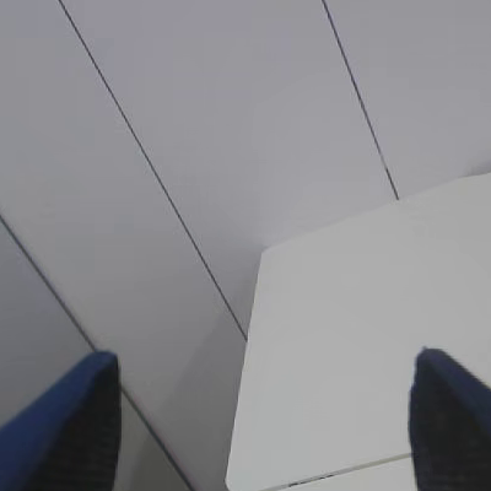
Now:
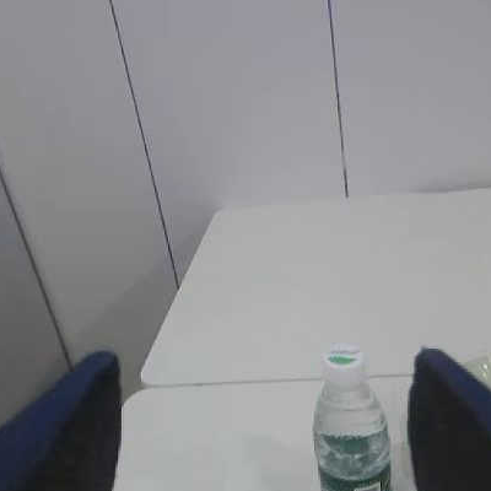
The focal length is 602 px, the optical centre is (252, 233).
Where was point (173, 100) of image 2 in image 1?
[186, 150]
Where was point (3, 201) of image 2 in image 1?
[46, 298]
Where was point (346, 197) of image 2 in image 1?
[395, 199]
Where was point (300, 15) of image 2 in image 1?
[293, 24]
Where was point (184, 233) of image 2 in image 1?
[236, 281]
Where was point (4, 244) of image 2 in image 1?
[59, 341]
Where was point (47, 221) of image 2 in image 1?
[95, 305]
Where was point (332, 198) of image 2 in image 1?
[381, 204]
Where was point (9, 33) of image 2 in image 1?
[3, 132]
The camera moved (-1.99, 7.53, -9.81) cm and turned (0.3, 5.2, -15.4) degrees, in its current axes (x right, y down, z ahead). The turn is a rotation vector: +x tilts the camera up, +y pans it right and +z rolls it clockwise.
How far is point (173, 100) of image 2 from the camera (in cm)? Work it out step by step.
Same point in image 1: (186, 150)
Lens distortion: small
With the camera's turn undone = (186, 150) rotated by (-0.3, -5.2, 15.4) degrees = (155, 130)
Disparity in y = 130 - 100 = 30 px
Pixels from centre = 130 - 233 = -103 px
Depth = (focal length * move down - pixels from centre * move ahead) / disparity = (602 * 7.53 - (-103) * (-9.81)) / 30 = (4533.06 - 1010.43) / 30 = 3522.63 / 30 = 117.4 cm
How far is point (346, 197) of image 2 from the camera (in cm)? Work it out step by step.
Same point in image 1: (395, 199)
Lens distortion: small
With the camera's turn undone = (395, 199) rotated by (-0.3, -5.2, 15.4) degrees = (342, 234)
Disparity in y = 234 - 197 = 37 px
Pixels from centre = 234 - 233 = 1 px
Depth = (focal length * move down - pixels from centre * move ahead) / disparity = (602 * 7.53 - 1 * (-9.81)) / 37 = (4533.06 - (-9.81)) / 37 = 4542.87 / 37 = 122.8 cm
